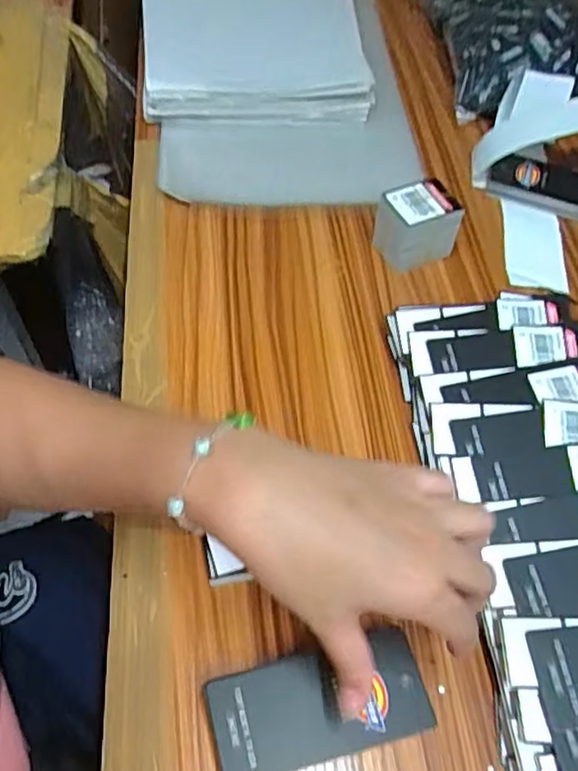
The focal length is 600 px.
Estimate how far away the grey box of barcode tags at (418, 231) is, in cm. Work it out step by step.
Edge pixels: (419, 181), (419, 268)
Actual size ≈ 6.7 cm
Size in pixels = 268 − 181 = 87 px
Distance = focal length × actual size / size in pixels = 600 × 6.7 / 87 = 46.2 cm
